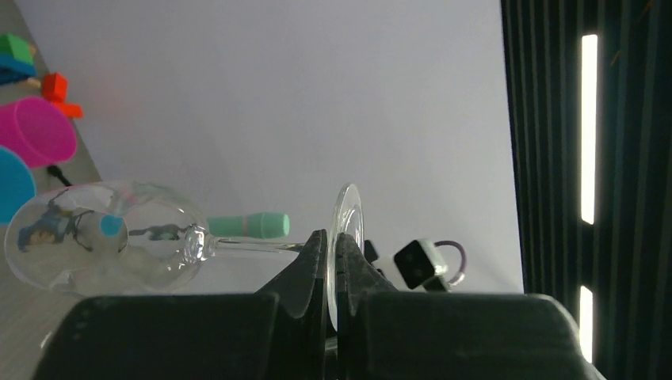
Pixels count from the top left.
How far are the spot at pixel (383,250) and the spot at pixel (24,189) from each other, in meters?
0.70 m
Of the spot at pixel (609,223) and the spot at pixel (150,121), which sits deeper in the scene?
the spot at pixel (609,223)
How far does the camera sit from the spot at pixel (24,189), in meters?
0.38 m
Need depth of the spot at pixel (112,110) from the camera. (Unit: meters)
0.73 m
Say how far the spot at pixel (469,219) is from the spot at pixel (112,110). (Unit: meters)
0.87 m
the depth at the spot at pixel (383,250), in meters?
0.88 m
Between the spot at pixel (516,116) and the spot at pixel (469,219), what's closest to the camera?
the spot at pixel (469,219)
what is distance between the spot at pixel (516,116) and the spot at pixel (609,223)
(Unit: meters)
1.05 m
